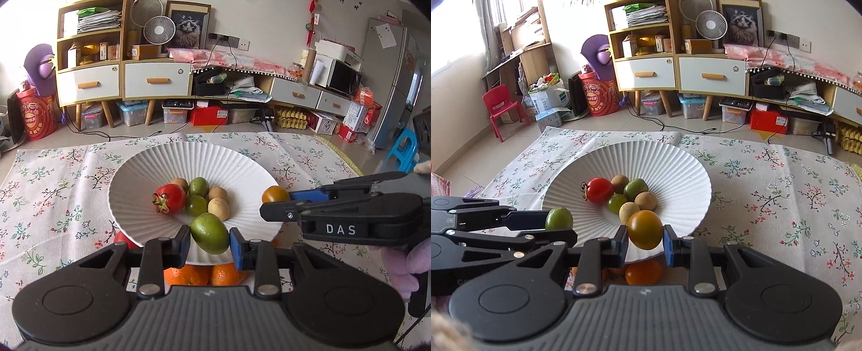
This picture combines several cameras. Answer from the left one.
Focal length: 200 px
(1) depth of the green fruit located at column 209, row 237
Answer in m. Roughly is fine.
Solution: From the viewpoint of this photo, the green fruit located at column 209, row 237 is 0.14m away.
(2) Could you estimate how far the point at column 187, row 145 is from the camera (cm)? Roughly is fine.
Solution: The point at column 187, row 145 lies at roughly 31cm from the camera.
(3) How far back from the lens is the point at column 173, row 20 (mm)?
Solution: In camera coordinates, the point at column 173, row 20 has a depth of 927mm.
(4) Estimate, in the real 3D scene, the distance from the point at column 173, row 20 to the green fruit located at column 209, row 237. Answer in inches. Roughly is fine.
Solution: The point at column 173, row 20 and the green fruit located at column 209, row 237 are 53in apart.
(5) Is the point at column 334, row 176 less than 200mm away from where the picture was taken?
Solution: Nope.
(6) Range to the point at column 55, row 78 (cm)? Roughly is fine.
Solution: Seen from the camera, the point at column 55, row 78 lies at a depth of 77cm.
